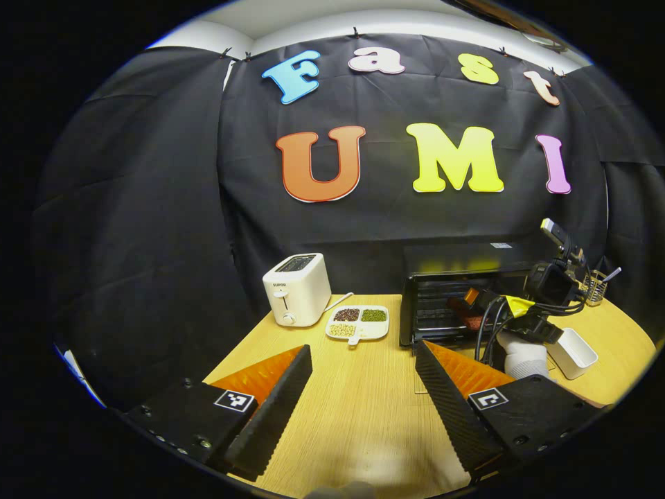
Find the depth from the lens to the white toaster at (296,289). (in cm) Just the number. 48.8
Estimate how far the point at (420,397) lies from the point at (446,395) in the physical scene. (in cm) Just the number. 28.2
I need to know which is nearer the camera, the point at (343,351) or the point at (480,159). point at (343,351)
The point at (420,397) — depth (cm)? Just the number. 26.1
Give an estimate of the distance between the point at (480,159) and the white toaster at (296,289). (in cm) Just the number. 72.0
